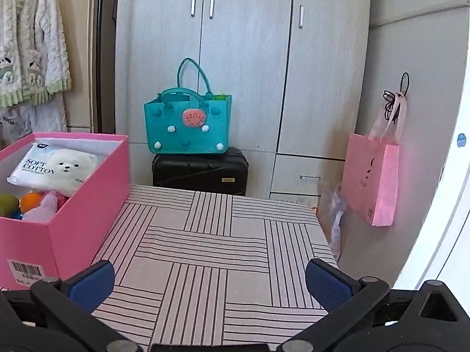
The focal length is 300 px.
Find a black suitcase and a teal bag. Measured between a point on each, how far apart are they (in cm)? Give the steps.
Black suitcase: at (211, 173), depth ≈ 105.5 cm
Teal bag: at (184, 121), depth ≈ 100.0 cm
Gap in the image plane ≈ 19.9 cm
Depth gap = 105.5 - 100.0 = 5.5 cm
Total distance = sqrt(gap in the image plane^2 + depth gap^2) = sqrt(19.9^2 + 5.5^2) = 20.6 cm
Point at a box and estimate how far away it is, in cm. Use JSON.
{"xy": [27, 251], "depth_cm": 25.3}
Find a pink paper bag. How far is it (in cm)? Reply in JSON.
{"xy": [370, 173], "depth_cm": 88.8}
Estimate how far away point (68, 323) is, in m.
0.062
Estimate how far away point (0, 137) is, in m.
1.352
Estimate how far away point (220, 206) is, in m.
0.522
